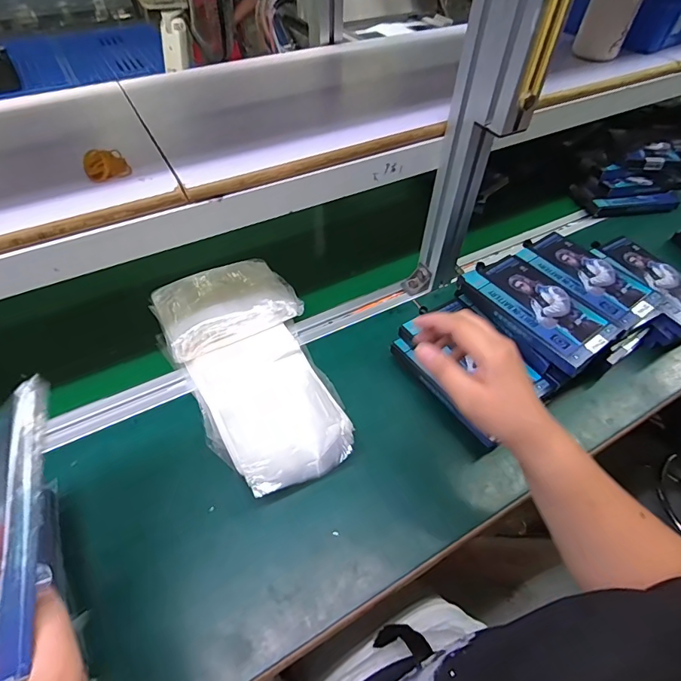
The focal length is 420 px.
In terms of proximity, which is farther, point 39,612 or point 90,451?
point 90,451

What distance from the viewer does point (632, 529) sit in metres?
0.33

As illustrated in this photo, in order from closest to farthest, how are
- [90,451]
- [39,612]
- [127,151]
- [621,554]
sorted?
1. [39,612]
2. [621,554]
3. [90,451]
4. [127,151]

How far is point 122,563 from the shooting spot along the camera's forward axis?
392mm

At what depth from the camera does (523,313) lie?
0.50 metres

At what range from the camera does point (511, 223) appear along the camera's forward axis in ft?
3.06

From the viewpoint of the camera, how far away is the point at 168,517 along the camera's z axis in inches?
16.64

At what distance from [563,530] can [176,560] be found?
1.146 feet

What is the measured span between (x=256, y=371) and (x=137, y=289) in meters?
0.38

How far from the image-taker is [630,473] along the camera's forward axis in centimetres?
109.7

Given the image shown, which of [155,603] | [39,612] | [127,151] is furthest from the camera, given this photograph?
[127,151]

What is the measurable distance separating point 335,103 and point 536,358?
0.58m

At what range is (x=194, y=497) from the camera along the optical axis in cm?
43.6

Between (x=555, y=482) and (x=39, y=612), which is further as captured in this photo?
(x=555, y=482)

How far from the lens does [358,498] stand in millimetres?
444

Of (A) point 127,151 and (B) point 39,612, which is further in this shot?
(A) point 127,151

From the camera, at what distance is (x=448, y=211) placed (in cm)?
54.4

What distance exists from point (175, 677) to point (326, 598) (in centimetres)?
13.6

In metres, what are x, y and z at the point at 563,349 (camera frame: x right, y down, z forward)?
(0.246, 0.010, 0.463)

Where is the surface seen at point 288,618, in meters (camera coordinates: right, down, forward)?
(-0.046, 0.247, 0.372)

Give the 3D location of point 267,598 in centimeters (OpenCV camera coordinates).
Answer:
(-6.7, 23.6, 38.4)

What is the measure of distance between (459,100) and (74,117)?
0.47m

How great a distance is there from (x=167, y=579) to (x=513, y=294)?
48.3 cm
